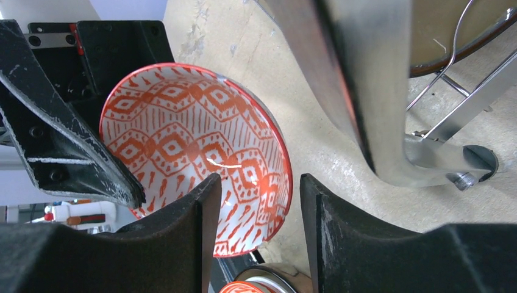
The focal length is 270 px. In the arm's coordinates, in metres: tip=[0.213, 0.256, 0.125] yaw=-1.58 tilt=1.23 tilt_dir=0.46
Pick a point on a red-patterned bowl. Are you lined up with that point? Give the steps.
Red-patterned bowl: pixel (189, 127)
Going straight down, the gripper lands at: (280, 177)
Error right in the picture ≈ -0.052 m
Error up in the picture ≈ 0.034 m
Picture right, in the arm's axes = (cos(yaw), sin(yaw)) = (cos(-1.58), sin(-1.58)) = (-0.009, -1.000)
Picture up, in the arm's axes = (-sin(yaw), cos(yaw)) = (1.000, -0.009)
Move = error right * picture right + error up * picture up = -0.052 * (-0.009, -1.000) + 0.034 * (1.000, -0.009) = (0.034, 0.052) m
New position = tip + move = (0.213, 0.256) + (0.034, 0.052) = (0.247, 0.308) m
Length of the move = sqrt(0.034^2 + 0.052^2) = 0.062 m
Lined up (within 0.02 m)? 0.062 >= 0.02, so no
